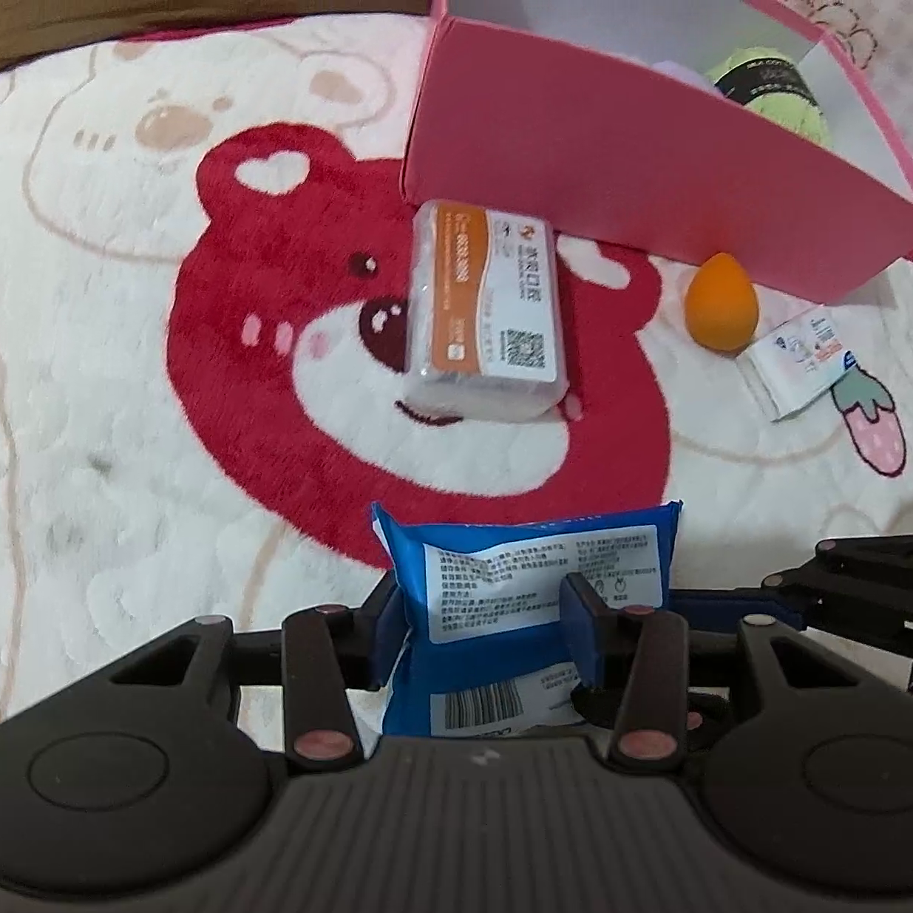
If a printer prints this photo starting from its top edge, which of the blue wipes pack near (513, 583) or the small white tissue packet near (801, 363) gets printed first?
A) the small white tissue packet B) the blue wipes pack
A
If a pointer landed on the blue wipes pack near (513, 583) when it was meant for the orange sponge egg near (723, 299), which direction would correct it, left or right?
A) right B) left
A
Suppose a haze effect is added that grows stronger toward the bottom of the picture; which of the blue wipes pack near (513, 583) or the small white tissue packet near (801, 363) looks hazier?
A) the blue wipes pack B) the small white tissue packet
A
